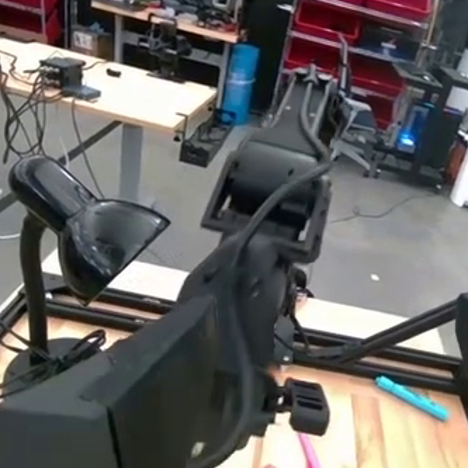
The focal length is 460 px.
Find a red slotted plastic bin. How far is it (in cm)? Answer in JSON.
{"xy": [319, 21], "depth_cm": 412.3}
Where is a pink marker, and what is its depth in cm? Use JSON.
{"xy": [307, 446], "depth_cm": 61.8}
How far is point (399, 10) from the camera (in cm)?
402.2
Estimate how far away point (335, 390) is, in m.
0.722
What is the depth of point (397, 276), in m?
2.764
